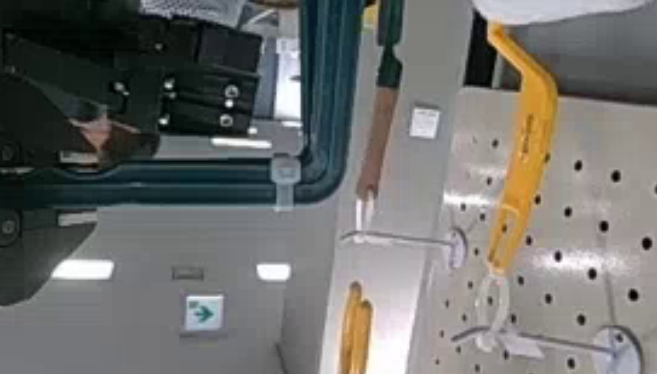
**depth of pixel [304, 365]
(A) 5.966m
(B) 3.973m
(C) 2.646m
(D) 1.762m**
C

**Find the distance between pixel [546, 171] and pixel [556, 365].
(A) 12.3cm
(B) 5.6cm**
A

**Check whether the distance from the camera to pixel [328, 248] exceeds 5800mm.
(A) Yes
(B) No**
B

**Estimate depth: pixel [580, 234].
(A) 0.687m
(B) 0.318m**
B

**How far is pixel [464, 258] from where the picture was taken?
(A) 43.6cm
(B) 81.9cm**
A

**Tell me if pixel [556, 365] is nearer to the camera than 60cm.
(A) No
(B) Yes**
B

